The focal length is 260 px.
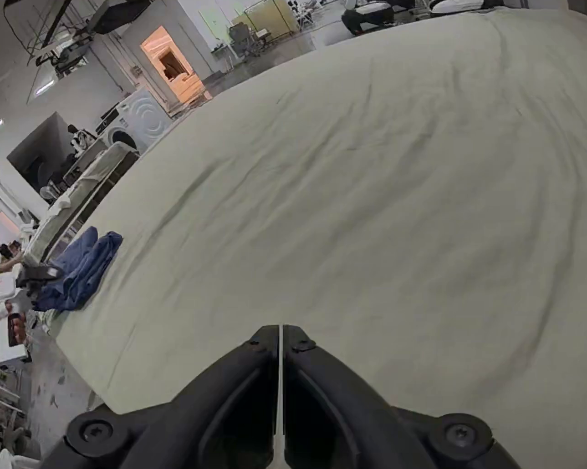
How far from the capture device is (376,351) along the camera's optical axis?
14.7 cm

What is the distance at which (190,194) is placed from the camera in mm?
421

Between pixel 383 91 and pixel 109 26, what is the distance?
25.006 ft

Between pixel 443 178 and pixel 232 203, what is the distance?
0.252 metres

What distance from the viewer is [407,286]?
16.4 cm

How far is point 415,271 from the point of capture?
0.167m

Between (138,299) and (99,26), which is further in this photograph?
(99,26)

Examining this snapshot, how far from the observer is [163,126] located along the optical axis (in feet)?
8.293

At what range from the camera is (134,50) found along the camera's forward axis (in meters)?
5.327

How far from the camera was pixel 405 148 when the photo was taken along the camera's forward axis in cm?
25.0

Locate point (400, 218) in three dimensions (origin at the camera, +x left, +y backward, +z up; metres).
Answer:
(-0.088, -0.200, 0.013)

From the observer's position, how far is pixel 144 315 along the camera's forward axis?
0.267 metres

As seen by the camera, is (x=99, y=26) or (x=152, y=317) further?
(x=99, y=26)

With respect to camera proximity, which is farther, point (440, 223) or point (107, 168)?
point (107, 168)

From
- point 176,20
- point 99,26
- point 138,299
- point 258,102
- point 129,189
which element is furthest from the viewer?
point 176,20

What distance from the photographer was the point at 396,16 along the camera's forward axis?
2.694 m

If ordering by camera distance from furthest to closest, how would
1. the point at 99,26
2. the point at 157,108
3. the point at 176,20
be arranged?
1. the point at 176,20
2. the point at 99,26
3. the point at 157,108

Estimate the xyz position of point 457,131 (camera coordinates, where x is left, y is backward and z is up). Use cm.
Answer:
(-18.0, -23.0, 10.9)

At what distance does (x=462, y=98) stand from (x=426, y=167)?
0.501 feet

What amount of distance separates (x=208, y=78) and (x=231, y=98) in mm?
6719

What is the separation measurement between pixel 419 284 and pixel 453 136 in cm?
17.5

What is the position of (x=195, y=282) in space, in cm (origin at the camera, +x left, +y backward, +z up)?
(10.6, -26.4, -5.3)

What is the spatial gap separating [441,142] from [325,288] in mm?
193
